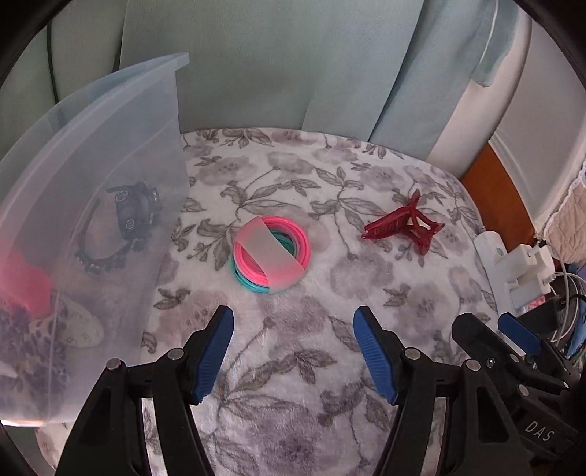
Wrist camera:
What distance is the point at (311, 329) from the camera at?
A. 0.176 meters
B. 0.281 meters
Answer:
A.
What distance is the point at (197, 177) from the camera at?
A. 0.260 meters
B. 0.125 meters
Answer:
A.
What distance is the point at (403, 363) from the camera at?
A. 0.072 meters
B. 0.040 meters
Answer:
A.
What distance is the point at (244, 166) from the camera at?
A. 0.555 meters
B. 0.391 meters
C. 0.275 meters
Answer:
C.
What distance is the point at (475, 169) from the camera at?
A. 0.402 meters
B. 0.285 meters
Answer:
B.
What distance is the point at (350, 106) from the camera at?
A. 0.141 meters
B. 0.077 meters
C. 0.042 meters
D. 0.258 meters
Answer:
D.
